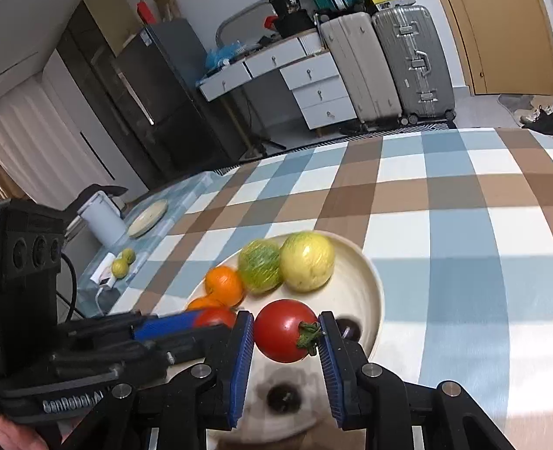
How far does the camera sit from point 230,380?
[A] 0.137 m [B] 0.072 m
[B]
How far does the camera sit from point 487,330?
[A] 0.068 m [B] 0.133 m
[B]
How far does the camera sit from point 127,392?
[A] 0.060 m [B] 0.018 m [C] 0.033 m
[A]
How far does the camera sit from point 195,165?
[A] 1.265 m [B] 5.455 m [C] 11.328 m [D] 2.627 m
[D]
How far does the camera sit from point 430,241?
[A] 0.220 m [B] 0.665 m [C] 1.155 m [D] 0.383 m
[A]
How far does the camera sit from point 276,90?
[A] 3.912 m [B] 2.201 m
[B]
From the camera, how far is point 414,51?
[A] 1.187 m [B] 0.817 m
[A]
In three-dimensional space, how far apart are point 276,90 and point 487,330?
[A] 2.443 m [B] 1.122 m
[A]
